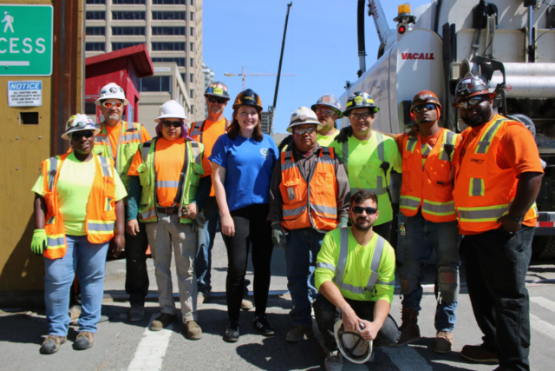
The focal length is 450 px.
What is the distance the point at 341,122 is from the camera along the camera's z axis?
9906mm

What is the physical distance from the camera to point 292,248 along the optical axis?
12.0 ft

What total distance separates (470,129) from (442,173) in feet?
1.29

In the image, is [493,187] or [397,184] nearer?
[493,187]

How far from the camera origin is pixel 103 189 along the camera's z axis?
12.1 ft

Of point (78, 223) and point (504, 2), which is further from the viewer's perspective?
point (504, 2)

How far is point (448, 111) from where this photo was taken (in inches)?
218

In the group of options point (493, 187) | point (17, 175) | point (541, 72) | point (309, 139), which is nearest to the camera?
point (493, 187)

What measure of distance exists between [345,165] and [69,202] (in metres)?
2.26

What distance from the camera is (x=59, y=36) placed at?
4.46 m

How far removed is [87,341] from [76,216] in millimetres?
969

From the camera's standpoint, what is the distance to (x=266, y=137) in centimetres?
402

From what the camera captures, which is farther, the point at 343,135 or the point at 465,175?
the point at 343,135

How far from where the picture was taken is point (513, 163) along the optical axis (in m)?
2.91

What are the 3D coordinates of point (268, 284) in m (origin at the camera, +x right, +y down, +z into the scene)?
(-0.08, 0.85, 3.86)

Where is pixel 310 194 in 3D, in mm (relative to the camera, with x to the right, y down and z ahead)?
(268, 70, 3596)

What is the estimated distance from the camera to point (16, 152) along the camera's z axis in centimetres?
436

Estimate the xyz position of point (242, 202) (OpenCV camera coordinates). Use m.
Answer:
(-0.29, 0.14, 3.73)

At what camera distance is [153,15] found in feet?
248

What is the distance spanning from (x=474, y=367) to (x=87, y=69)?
6.99m

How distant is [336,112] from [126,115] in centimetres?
404

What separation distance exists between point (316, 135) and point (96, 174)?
6.11ft

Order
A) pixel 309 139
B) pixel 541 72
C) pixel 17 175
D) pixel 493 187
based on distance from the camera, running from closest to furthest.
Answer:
1. pixel 493 187
2. pixel 309 139
3. pixel 17 175
4. pixel 541 72
